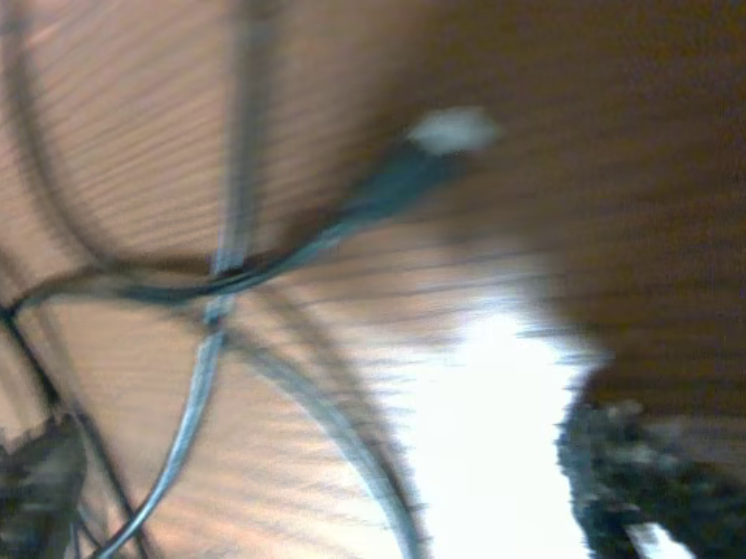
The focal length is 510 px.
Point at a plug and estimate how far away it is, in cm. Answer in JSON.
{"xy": [453, 132], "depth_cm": 9.1}
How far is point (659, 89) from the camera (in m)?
0.073
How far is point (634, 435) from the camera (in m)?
0.086
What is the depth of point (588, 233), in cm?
8.3
